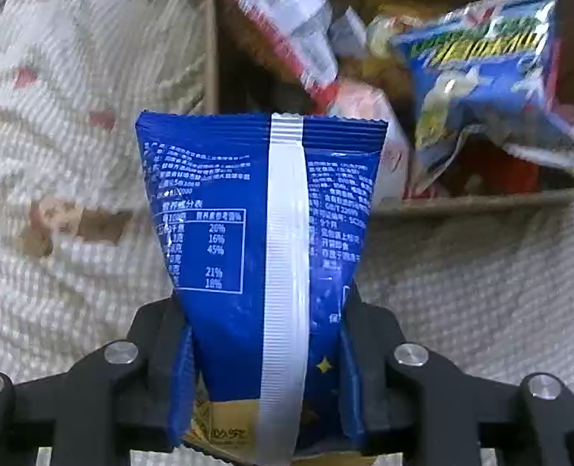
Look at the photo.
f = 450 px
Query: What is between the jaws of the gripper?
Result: The gripper is holding a shiny blue packet with white printed text.
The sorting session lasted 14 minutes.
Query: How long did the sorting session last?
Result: The sorting session lasted 14 minutes.
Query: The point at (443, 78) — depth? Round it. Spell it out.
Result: eight inches
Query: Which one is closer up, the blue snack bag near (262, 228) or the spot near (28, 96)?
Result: the blue snack bag
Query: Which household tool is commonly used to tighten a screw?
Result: A screwdriver
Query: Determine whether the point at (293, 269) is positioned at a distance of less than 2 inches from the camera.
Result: no
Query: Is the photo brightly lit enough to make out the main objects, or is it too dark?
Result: Bright enough
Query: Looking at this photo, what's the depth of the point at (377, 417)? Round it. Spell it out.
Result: three inches
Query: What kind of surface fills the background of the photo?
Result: The background is a pale, wrinkled fabric surface.
